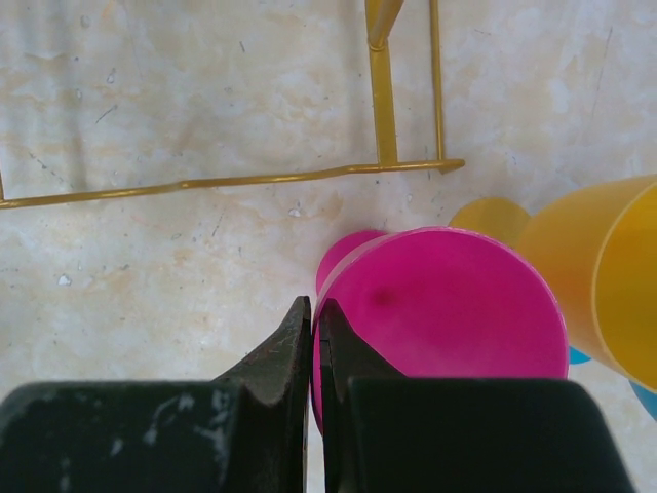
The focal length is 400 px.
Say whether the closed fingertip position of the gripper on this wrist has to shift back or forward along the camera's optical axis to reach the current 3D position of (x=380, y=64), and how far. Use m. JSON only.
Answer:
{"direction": "forward", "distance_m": 0.088}

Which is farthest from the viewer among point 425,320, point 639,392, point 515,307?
point 639,392

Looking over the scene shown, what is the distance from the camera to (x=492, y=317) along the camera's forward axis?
0.498 feet

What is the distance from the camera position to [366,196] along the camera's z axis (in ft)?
0.958

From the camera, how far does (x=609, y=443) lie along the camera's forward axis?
0.032 meters

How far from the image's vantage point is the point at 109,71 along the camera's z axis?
27.1 cm

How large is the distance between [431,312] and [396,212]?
138 mm

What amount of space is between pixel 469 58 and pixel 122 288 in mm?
299

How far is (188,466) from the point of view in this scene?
1.17 inches

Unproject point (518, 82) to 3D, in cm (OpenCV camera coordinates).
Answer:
(14.0, -12.2, 29.2)

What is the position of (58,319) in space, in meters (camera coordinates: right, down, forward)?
(-0.194, 0.050, 0.285)

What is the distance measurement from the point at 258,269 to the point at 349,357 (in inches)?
8.30

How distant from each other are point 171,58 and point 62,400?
292 mm

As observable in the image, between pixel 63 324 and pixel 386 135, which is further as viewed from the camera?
pixel 63 324

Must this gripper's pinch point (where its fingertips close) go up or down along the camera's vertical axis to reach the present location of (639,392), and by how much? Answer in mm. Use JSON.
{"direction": "down", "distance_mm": 57}

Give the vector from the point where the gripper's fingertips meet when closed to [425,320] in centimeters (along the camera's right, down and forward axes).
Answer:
(4.5, 1.0, 2.1)

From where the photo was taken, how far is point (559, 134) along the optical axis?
298mm

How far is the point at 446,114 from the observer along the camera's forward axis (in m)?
0.290

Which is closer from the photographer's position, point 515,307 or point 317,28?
point 515,307

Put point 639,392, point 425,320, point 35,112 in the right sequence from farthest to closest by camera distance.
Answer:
point 35,112
point 639,392
point 425,320

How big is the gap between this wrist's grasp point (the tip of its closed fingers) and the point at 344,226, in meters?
0.150

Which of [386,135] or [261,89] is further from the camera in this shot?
[261,89]

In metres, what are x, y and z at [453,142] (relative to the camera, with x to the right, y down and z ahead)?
(0.091, -0.078, 0.292)

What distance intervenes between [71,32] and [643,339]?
38.0 cm

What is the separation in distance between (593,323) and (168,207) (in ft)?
0.841

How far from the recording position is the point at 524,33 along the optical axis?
0.947 feet

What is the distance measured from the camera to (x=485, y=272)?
5.80 inches
